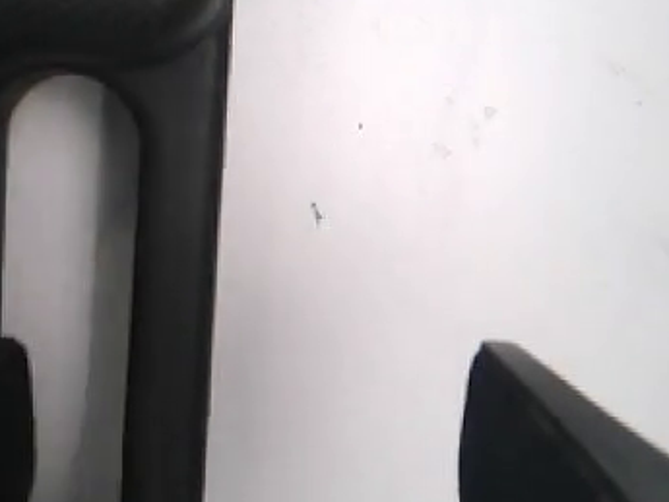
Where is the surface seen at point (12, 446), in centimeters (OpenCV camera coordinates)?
(-3.7, 2.3, 10.9)

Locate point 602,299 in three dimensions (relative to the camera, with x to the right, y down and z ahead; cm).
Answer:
(5.5, 1.0, 20.8)

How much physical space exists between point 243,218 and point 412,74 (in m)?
0.045

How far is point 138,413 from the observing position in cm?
15.7

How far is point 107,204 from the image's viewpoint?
0.611ft

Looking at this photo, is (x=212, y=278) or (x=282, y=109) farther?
(x=282, y=109)

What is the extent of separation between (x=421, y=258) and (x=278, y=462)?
0.052 metres

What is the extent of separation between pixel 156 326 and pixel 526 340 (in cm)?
8.7

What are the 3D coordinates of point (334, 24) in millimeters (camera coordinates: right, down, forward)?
(0, -45, 189)

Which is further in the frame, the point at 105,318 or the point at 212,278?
the point at 105,318

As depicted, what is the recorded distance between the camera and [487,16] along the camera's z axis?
19.4 cm

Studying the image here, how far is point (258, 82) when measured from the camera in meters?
0.189

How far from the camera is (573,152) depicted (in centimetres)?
20.1

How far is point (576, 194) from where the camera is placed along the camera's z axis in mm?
203

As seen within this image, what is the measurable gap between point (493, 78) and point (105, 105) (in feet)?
0.256

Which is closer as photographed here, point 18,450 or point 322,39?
point 18,450

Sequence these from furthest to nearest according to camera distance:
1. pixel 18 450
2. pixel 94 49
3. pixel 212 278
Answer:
pixel 212 278 → pixel 94 49 → pixel 18 450

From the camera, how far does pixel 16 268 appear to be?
7.32 inches

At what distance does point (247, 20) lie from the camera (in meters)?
0.187

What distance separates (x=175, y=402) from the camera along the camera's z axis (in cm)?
15.7

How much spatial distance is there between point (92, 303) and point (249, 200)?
0.124 ft

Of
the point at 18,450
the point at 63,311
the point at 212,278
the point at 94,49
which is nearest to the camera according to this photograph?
the point at 18,450
